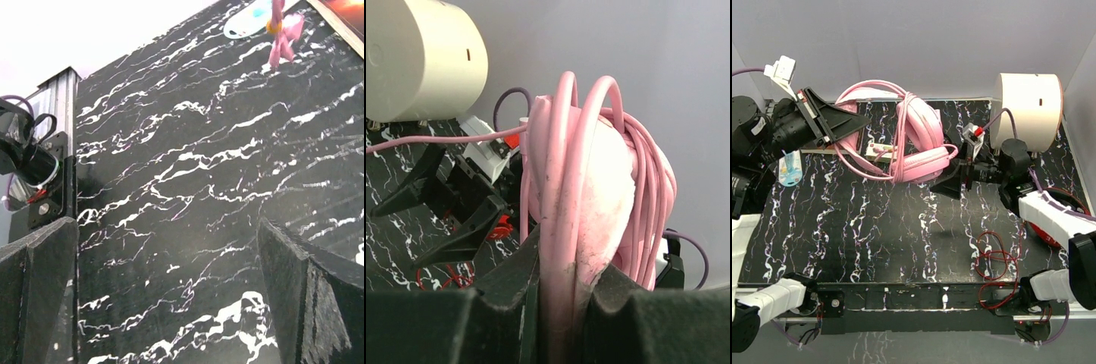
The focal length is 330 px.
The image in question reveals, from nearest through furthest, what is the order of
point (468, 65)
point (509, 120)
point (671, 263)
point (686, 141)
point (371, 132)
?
point (671, 263) → point (468, 65) → point (371, 132) → point (686, 141) → point (509, 120)

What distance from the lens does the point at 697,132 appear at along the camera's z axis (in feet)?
2.357

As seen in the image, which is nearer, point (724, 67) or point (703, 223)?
point (724, 67)

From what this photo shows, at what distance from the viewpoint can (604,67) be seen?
2.505ft

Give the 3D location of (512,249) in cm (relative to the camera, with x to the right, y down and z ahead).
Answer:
(-9.4, 17.9, 86.9)

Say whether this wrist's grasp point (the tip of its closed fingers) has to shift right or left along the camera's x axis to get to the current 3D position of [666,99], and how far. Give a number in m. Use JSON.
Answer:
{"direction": "right", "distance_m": 0.263}

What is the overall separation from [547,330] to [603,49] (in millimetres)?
763

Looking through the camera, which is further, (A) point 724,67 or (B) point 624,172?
(A) point 724,67

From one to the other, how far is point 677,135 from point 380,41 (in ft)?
2.051

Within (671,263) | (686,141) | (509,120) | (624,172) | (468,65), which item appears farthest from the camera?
(509,120)

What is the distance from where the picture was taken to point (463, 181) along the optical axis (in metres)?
0.435

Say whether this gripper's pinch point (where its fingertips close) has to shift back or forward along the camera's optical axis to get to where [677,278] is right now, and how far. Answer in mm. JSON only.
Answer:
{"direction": "forward", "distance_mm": 343}

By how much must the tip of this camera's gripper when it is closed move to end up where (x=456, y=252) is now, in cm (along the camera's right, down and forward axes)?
(-11.7, 6.6, 25.3)

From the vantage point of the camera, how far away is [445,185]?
0.443 meters

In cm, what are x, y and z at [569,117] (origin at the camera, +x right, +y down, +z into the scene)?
(0.7, -2.0, 10.3)

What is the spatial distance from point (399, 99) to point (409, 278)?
32.7cm

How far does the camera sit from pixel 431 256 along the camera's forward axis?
1.249ft

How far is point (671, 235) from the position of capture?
53.9cm

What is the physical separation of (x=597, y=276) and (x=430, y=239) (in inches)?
25.89

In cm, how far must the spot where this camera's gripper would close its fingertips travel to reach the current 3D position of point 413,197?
34.1

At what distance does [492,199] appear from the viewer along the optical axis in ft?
1.285

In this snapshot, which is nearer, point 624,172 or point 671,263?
point 624,172

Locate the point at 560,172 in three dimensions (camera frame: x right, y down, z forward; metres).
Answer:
(0.004, -0.003, 0.094)

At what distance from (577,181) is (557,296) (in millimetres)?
31

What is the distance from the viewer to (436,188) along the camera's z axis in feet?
1.479

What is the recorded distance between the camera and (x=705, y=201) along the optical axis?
0.751 metres
